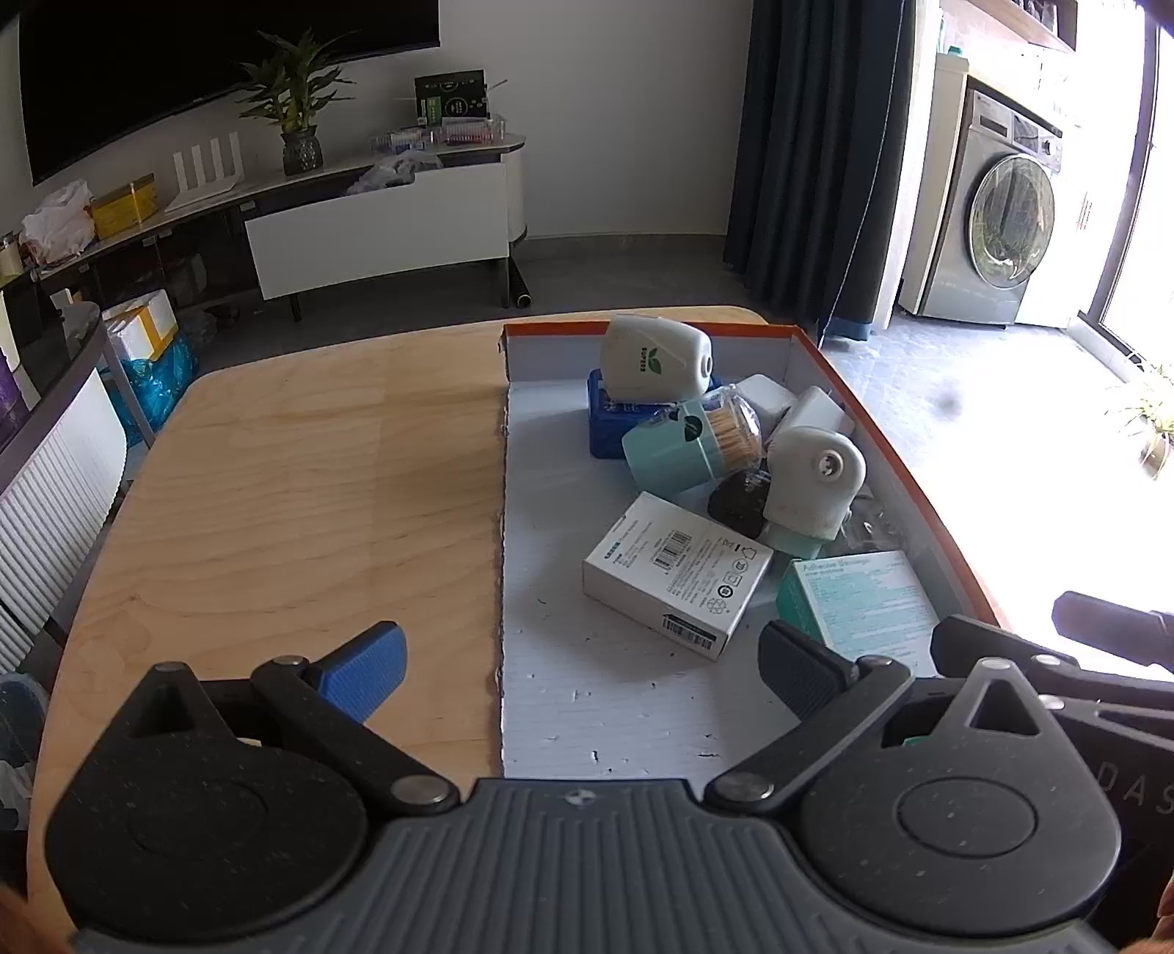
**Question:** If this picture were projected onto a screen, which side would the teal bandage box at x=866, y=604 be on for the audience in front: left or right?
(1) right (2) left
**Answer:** 1

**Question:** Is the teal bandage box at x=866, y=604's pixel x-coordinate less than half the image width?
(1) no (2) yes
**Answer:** 1

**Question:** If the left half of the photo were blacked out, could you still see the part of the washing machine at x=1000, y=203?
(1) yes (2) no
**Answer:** 1

